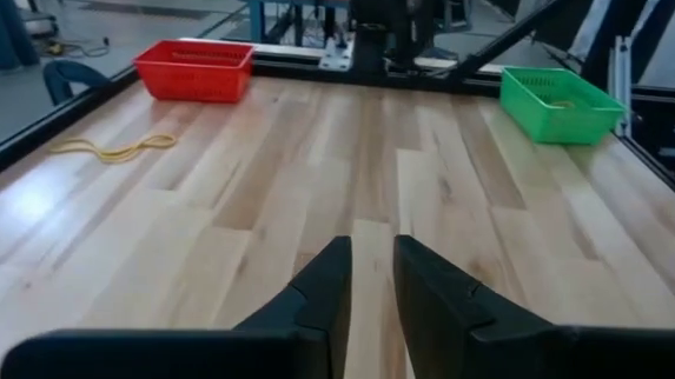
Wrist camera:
Point (407, 152) has a depth from the camera of 0.465 m.
Subtracting the depth of point (291, 276) from that of point (235, 219) gives 0.051 m.
Looking through the camera, point (363, 35) is about 0.606 m away.
Depth comparison of point (371, 150) and point (508, 377): the farther is point (371, 150).
The distance from the camera to point (571, 193) is 0.412 m.
